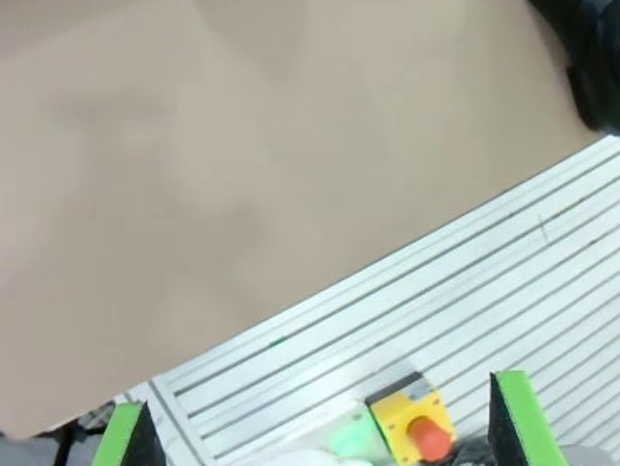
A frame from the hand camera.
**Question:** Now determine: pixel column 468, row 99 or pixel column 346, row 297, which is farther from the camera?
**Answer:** pixel column 346, row 297

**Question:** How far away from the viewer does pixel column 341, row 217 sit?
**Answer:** 19.4 inches

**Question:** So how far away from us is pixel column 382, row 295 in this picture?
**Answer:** 26.3 inches

